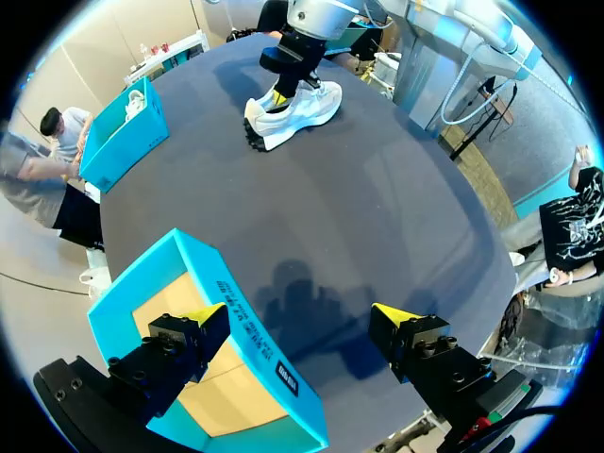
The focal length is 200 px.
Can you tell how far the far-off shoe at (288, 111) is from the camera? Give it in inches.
14.2
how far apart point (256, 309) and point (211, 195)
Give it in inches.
9.9
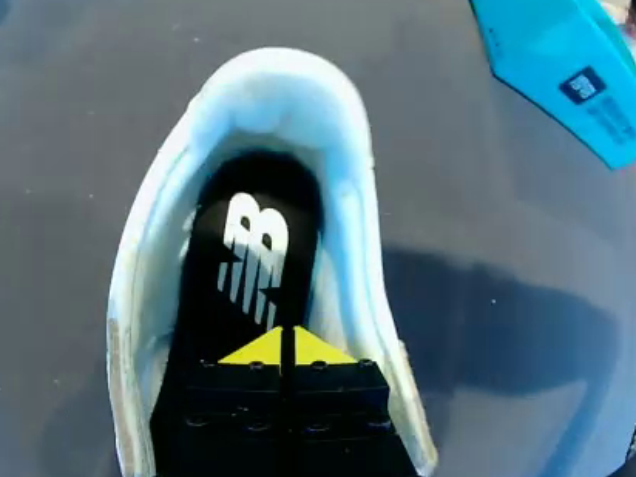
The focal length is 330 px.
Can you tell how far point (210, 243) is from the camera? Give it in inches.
4.8
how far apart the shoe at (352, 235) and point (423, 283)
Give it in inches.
5.0
